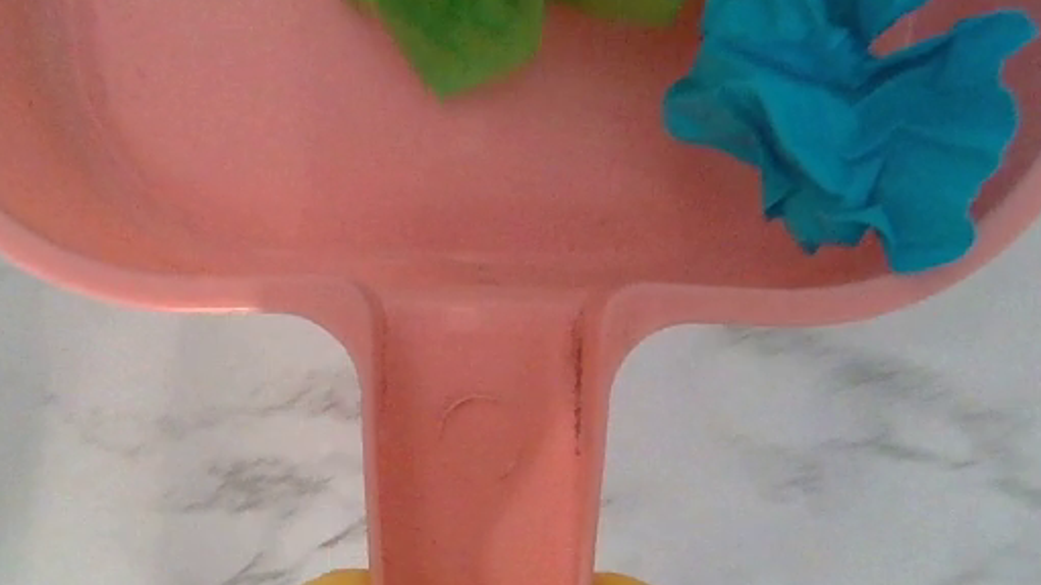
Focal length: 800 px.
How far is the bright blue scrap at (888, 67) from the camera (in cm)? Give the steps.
Actual size ~ 3.5 cm
Edges: (703, 21), (1016, 99)
Apparent size = sqrt((1016 - 703)**2 + (99 - 21)**2) = 323 px
Distance from the camera = focal length * actual size / apparent size = 800 * 3.5 / 323 = 8.7 cm
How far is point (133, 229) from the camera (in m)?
0.112
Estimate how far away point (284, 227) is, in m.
0.117
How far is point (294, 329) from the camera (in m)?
0.223
